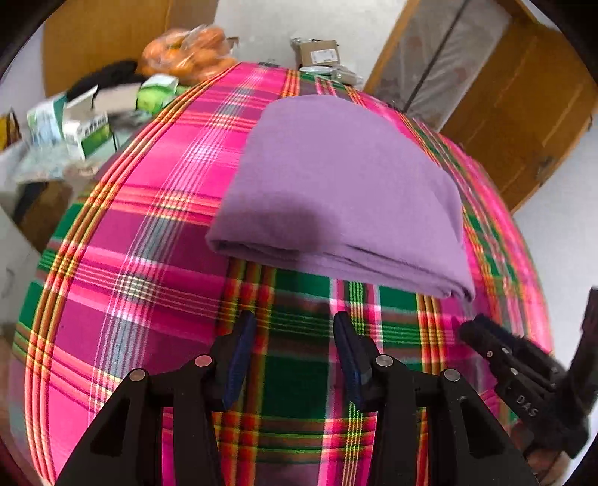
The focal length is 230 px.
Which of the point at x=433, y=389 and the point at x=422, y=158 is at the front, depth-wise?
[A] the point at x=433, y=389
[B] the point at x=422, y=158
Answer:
[A]
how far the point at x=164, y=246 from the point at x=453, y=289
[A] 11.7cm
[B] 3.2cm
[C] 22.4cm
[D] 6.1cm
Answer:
[C]
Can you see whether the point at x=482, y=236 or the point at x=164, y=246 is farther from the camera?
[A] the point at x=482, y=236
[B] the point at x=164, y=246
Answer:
[A]
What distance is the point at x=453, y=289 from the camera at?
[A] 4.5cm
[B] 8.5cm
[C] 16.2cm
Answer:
[C]
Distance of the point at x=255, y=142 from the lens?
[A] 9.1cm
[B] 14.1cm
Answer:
[B]
